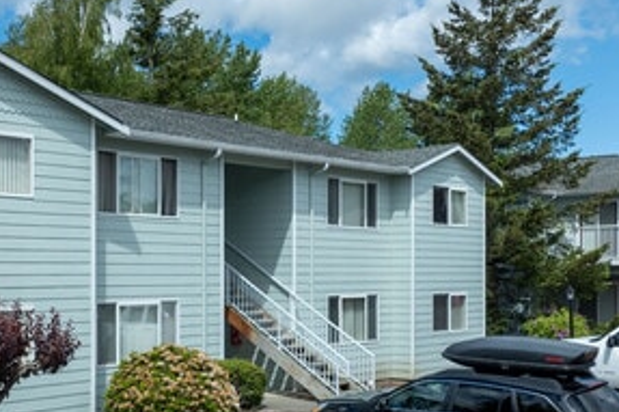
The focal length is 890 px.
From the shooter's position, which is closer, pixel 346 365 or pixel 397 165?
pixel 346 365

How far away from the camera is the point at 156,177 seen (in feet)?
61.6

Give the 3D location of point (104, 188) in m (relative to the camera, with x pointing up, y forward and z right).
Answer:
(0.35, 17.74, -4.14)

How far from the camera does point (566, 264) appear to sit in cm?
3222

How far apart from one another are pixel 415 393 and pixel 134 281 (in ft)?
24.2

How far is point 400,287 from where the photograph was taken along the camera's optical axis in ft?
82.3

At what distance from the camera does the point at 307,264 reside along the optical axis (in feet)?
73.4

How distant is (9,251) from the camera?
50.1ft

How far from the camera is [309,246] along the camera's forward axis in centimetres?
2246

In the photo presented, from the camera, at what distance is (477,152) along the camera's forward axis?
3347 centimetres

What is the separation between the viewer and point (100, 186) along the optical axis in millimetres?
17693

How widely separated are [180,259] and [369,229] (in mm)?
7223

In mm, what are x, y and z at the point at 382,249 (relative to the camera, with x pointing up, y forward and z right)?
(-1226, 25060, 2000)

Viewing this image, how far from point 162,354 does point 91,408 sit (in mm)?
1872

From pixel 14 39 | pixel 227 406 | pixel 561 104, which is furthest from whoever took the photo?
pixel 14 39

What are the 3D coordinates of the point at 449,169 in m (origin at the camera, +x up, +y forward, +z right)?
(1.01, 26.69, 4.02)

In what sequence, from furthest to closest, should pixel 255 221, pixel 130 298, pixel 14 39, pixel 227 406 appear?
pixel 14 39, pixel 255 221, pixel 130 298, pixel 227 406

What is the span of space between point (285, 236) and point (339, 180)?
2650 millimetres

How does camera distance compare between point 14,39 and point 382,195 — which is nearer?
point 382,195

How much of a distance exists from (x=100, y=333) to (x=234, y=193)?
280 inches

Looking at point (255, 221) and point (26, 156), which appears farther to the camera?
point (255, 221)

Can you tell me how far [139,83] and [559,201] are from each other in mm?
20351

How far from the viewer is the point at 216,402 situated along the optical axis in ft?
49.0
